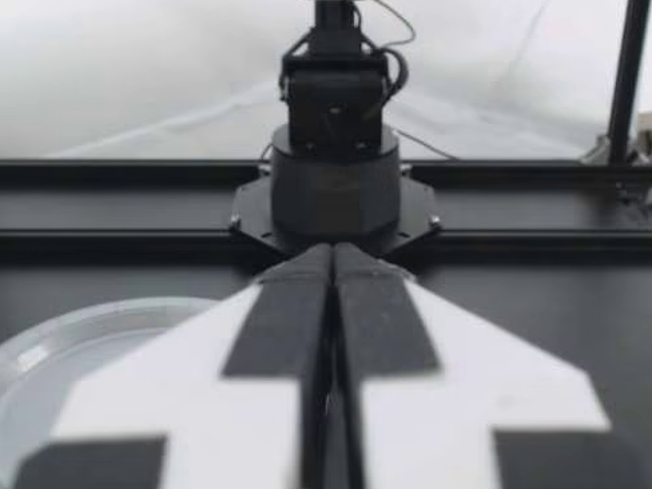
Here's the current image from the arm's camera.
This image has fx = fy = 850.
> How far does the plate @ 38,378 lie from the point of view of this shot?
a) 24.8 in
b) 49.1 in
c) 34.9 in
a
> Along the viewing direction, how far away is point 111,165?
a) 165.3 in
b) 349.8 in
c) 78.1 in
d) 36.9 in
d
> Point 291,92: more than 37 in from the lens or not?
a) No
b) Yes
a
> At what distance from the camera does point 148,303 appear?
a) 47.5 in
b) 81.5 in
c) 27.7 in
c
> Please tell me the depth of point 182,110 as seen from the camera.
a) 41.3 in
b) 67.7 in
a
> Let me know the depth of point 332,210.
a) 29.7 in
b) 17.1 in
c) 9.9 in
a
